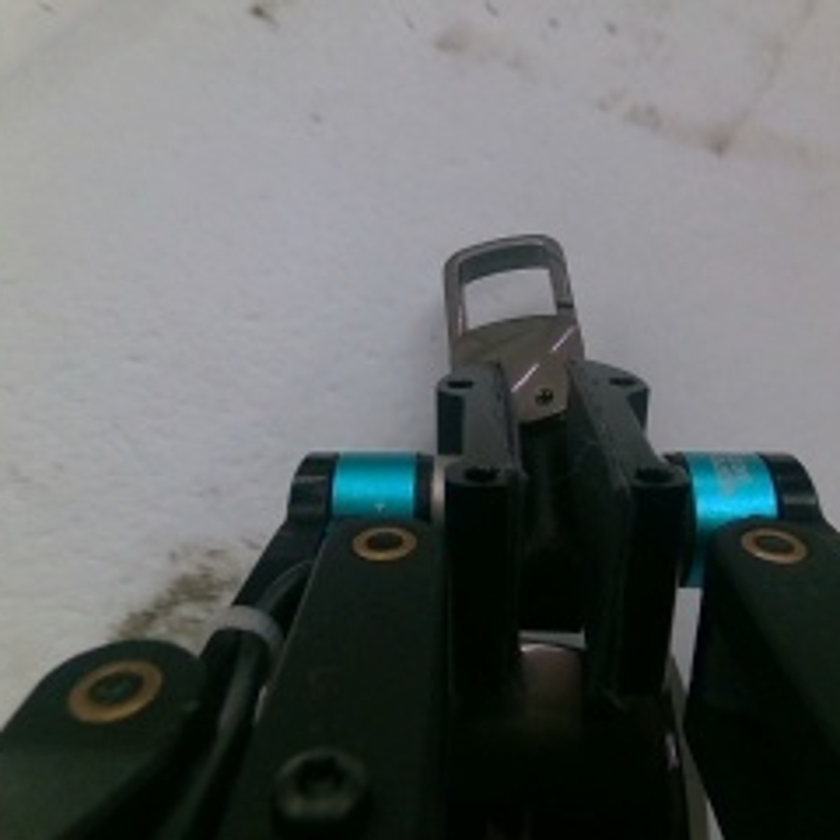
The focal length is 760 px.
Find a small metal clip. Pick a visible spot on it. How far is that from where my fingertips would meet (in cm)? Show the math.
Where the fingertips would meet: at (534, 470), depth ≈ 11.4 cm
Small metal clip: at (533, 341), depth ≈ 12.4 cm
Ahead = object depth − fingertip depth = 12.4 − 11.4 = 1.0 cm
Right of the fingertips ≈ 0.1 cm
Down from the fingertips ≈ -2.0 cm
Straight-line distance = √(ahead² + right² + down²) = √(1.0² + 0.1² + (-2.0)²) = 2.2 cm
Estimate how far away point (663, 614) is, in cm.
8.3
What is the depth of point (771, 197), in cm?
15.8
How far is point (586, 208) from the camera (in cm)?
15.9
